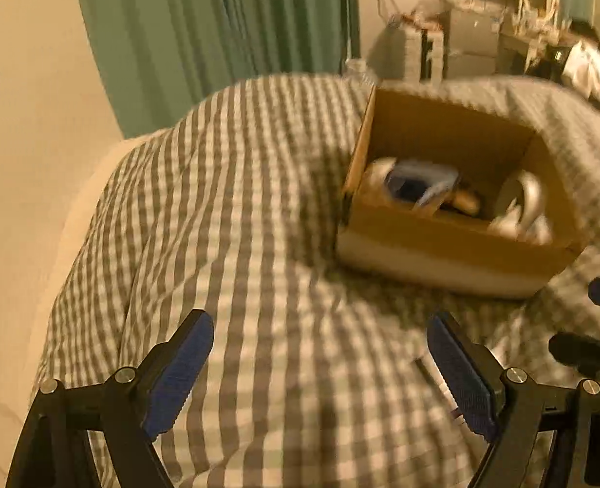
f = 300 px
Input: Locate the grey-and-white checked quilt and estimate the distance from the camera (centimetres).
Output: (258, 240), 24.4 cm
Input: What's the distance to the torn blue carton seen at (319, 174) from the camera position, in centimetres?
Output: not in this picture
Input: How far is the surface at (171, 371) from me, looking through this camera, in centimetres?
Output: 7.7
